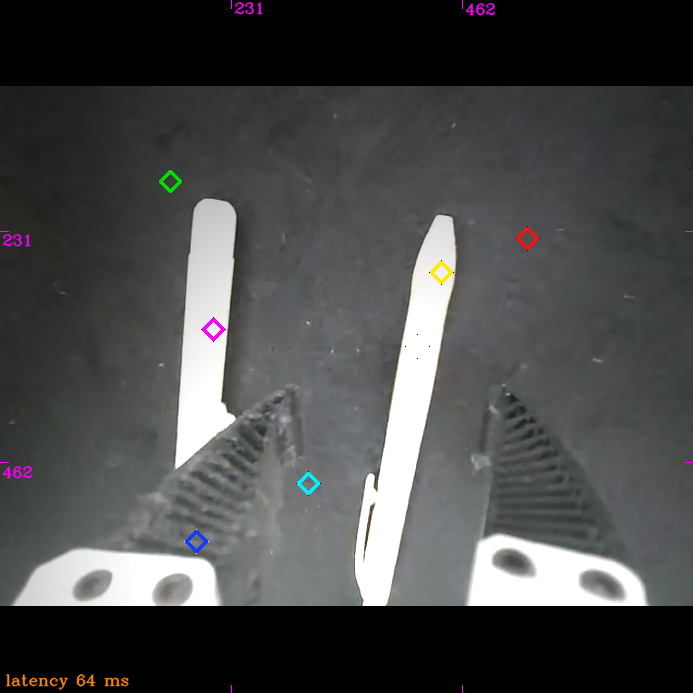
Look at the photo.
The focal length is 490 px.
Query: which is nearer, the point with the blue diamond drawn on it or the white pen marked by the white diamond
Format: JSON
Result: {"answer": "point with the blue diamond drawn on it"}
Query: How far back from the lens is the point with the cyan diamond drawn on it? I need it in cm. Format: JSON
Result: {"answer_cm": 17.0}
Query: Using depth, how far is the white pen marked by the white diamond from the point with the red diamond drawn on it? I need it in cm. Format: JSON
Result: {"answer_cm": 4.6}
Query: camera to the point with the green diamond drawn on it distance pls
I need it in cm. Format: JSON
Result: {"answer_cm": 14.2}
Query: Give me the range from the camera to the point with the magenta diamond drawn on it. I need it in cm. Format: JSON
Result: {"answer_cm": 14.6}
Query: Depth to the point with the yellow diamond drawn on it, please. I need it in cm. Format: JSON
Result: {"answer_cm": 14.8}
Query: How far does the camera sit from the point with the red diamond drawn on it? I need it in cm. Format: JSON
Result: {"answer_cm": 14.9}
